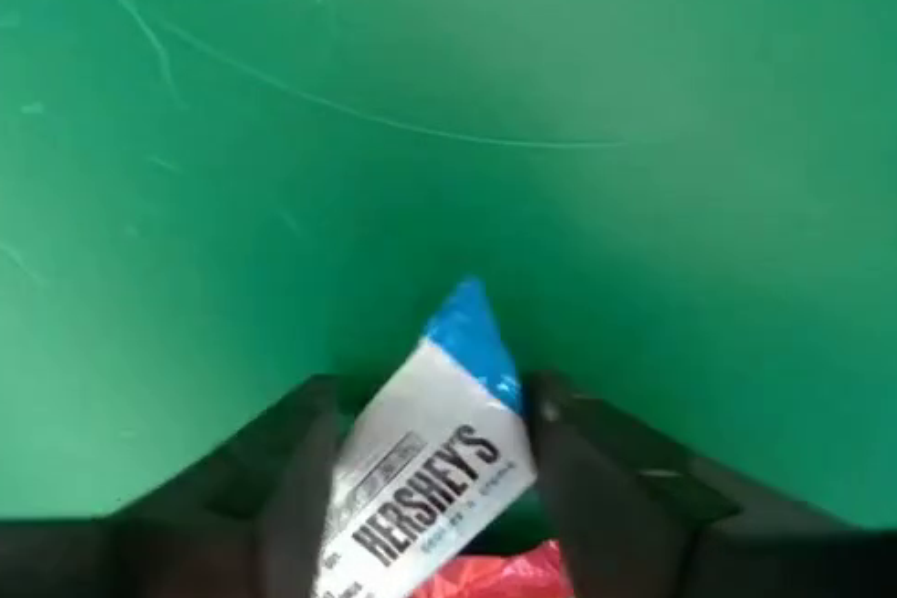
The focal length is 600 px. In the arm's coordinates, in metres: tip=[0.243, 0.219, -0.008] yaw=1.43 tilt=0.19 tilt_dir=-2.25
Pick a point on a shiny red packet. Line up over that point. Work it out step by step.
Shiny red packet: pixel (490, 595)
Spot straight below the gripper: (437, 402)
Gap right in the picture ≈ 0.012 m
Gap up in the picture ≈ -0.033 m
Picture right, in the arm's axes = (cos(yaw), sin(yaw)) = (cos(1.43), sin(1.43)) = (0.140, 0.990)
Picture up, in the arm's axes = (-sin(yaw), cos(yaw)) = (-0.990, 0.140)
Move = gap right * picture right + gap up * picture up = 0.012 * (0.140, 0.990) + (-0.033) * (-0.990, 0.140) = (0.034, 0.007) m
Goal = tip + move = (0.243, 0.219) + (0.034, 0.007) = (0.277, 0.226) m
Length of the move = sqrt(0.034^2 + 0.007^2) = 0.035 m
Lined up to begin with (within 0.02 m)? 0.035 >= 0.02, so no
